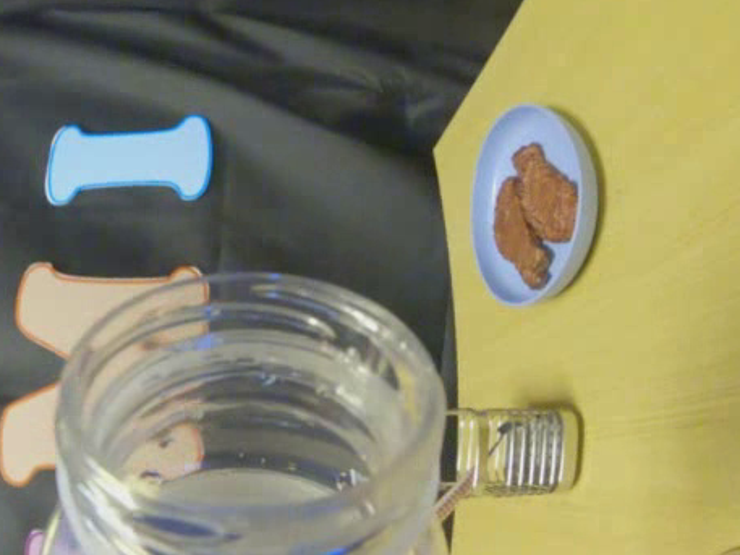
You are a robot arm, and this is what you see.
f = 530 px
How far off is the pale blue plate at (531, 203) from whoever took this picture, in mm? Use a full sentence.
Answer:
The z-distance from the camera to the pale blue plate at (531, 203) is 498 millimeters.
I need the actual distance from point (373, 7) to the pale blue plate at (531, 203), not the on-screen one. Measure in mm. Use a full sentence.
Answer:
The vector from point (373, 7) to the pale blue plate at (531, 203) has a length of 733 millimeters.
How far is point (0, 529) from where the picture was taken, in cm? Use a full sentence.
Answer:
Seen from the camera, point (0, 529) lies at a depth of 51.7 centimeters.
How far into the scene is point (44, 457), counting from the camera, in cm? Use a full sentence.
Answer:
From the viewpoint of this photo, point (44, 457) is 57.4 centimeters away.
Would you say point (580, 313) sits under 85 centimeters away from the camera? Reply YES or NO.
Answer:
YES.
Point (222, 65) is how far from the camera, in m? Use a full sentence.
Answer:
From where the picture was taken, point (222, 65) is about 0.941 meters away.
